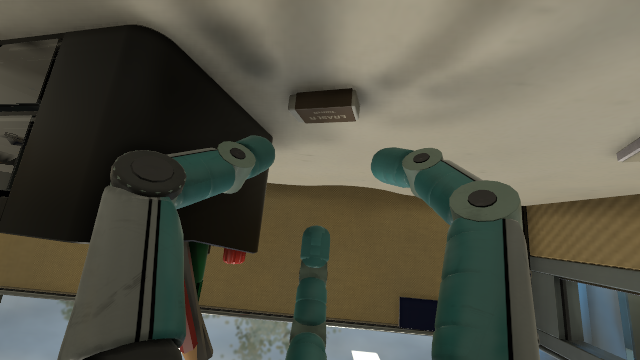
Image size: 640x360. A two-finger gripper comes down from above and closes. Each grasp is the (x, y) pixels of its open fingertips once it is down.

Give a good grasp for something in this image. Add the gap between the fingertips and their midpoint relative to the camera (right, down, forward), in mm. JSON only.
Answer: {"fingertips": [[255, 103], [402, 101]], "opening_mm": 89, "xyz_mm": [3, -46, 144]}

